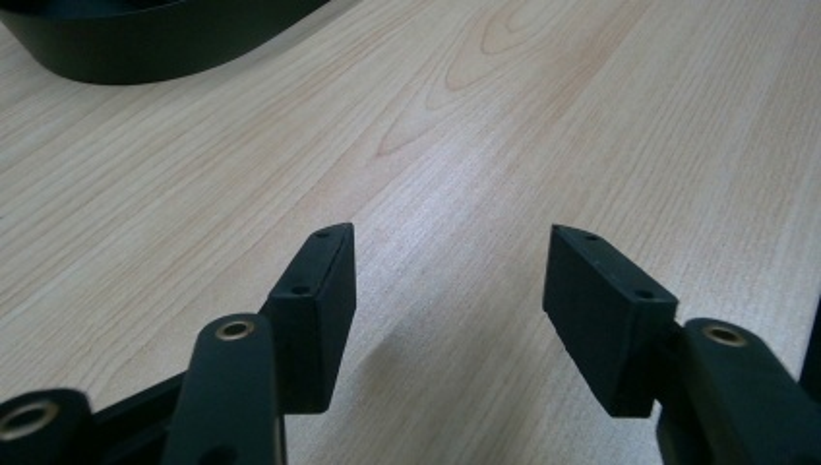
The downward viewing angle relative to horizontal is 57 degrees.
